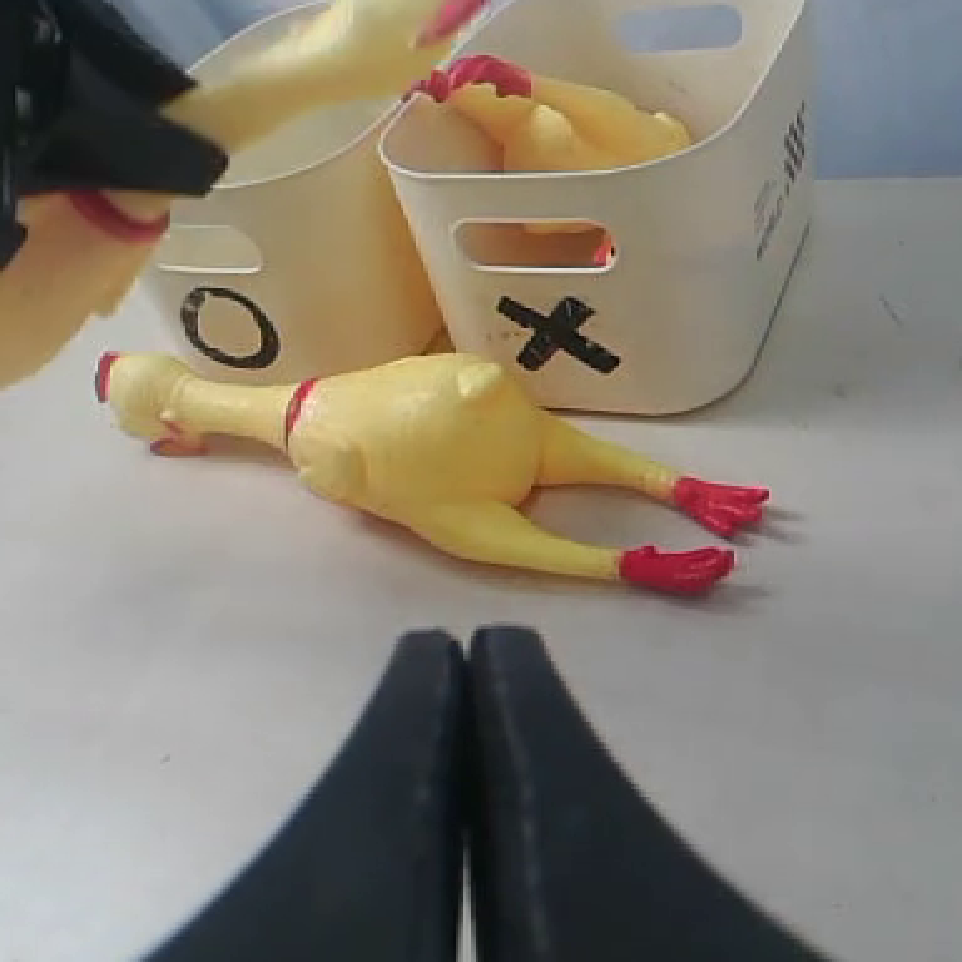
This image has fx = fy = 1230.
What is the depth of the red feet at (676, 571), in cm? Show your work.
Real size ≈ 4.5 cm
Edges: (620, 571), (730, 571)
Apparent size = 730 - 620 = 110 px
Depth = focal length · real size / apparent size = 1230 · 4.5 / 110 = 50.3 cm
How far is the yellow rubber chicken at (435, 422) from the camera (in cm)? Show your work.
Real size ≈ 8.2 cm
Edges: (401, 523), (460, 353)
Apparent size = √((460 - 401)² + (523 - 353)²) = 180 px
Depth = focal length · real size / apparent size = 1230 · 8.2 / 180 = 56.0 cm
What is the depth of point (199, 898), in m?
0.448
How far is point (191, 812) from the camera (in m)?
0.481
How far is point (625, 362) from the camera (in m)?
0.583
